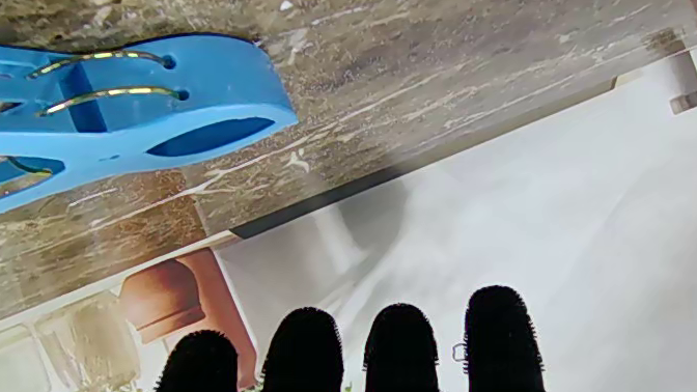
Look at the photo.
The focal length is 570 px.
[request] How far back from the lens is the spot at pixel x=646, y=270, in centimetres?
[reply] About 65.0 centimetres.
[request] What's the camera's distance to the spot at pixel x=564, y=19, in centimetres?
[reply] About 33.8 centimetres.
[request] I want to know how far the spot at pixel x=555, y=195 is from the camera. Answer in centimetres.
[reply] About 66.8 centimetres.
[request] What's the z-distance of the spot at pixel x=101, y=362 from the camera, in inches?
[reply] About 23.7 inches.
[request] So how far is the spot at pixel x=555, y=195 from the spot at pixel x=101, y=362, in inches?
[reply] About 21.2 inches.
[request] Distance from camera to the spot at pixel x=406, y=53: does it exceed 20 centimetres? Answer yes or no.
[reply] Yes.
